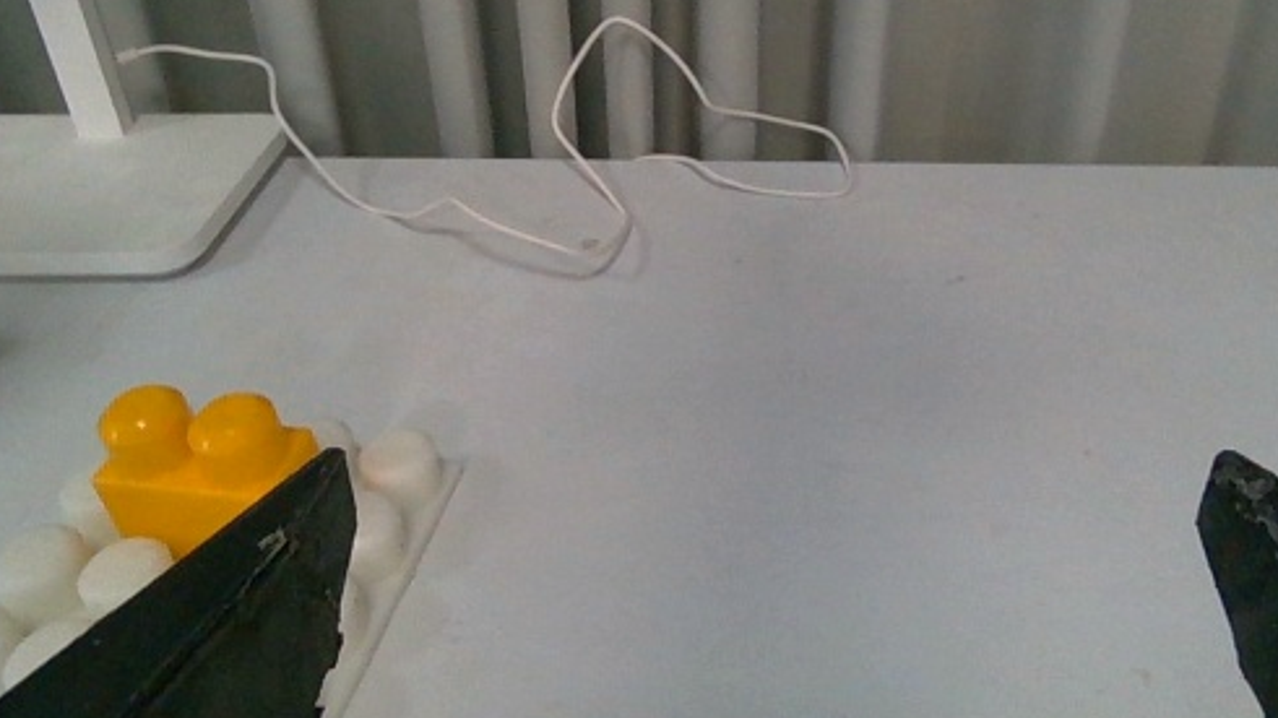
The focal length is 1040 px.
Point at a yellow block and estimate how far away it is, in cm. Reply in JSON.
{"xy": [183, 477], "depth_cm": 30.3}
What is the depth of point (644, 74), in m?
0.591
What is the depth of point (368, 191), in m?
0.567
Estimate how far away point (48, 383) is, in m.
0.429
